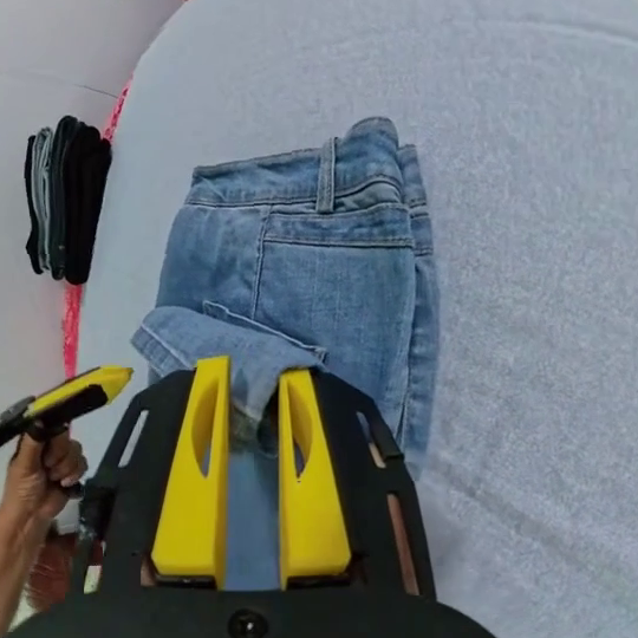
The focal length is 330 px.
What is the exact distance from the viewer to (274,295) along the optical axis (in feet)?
0.729

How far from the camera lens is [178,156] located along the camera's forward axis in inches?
15.01

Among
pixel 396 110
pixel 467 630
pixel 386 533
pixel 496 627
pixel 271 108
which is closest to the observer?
pixel 467 630

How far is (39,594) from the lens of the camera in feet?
2.169

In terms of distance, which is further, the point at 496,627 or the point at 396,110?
the point at 396,110

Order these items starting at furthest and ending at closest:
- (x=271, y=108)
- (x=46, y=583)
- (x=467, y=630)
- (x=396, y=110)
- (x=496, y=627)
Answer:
(x=46, y=583), (x=271, y=108), (x=396, y=110), (x=496, y=627), (x=467, y=630)

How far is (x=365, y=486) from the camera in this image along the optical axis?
0.072m

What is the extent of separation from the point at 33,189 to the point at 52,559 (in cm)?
127.8

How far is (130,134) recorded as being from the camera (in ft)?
1.717

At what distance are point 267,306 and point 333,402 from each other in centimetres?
13.7

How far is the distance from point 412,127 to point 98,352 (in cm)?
62.0

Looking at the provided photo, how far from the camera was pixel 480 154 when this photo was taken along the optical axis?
17.1 cm

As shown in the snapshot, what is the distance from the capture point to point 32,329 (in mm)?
749

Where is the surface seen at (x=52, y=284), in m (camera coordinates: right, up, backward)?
(-0.780, 0.139, -0.781)

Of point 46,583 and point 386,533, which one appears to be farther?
point 46,583

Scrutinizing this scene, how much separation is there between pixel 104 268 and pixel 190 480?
0.620 meters

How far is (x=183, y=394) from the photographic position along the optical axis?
0.092 meters

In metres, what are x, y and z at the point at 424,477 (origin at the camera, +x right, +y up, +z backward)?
(0.066, -0.090, -0.177)

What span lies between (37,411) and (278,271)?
23.6cm

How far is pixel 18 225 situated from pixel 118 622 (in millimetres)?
1078

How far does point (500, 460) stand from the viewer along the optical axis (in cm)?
15.5

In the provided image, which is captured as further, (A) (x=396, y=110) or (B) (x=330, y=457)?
(A) (x=396, y=110)

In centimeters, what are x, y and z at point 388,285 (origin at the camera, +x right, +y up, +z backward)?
(3.7, 1.9, -17.9)
